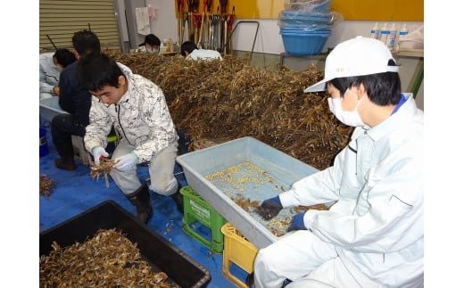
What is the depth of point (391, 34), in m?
3.572
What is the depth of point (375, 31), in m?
3.816
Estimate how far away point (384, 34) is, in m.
3.625
